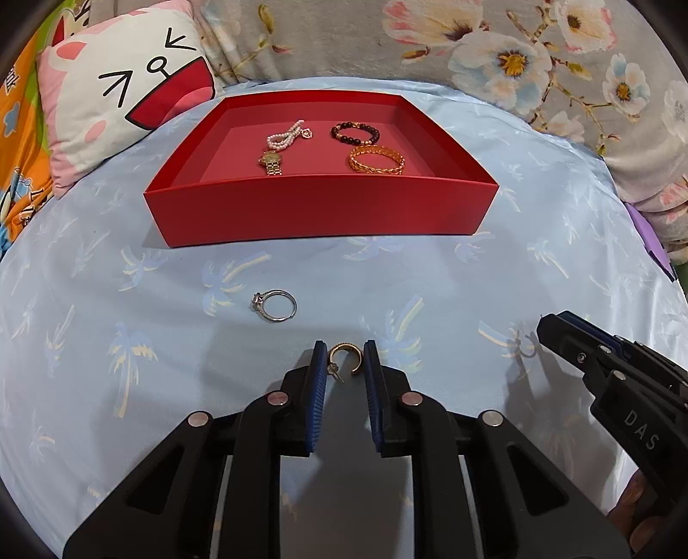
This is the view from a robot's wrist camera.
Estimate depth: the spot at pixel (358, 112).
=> 0.315 m
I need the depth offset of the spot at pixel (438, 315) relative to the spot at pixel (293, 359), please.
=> 0.023 m
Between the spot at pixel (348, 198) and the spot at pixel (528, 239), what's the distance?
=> 0.179 m
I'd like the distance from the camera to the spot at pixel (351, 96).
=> 0.294 m
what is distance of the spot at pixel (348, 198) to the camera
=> 0.156 m
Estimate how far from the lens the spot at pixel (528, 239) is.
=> 0.206 m
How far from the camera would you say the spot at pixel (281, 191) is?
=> 0.144 m
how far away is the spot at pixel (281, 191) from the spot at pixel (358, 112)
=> 0.254 m
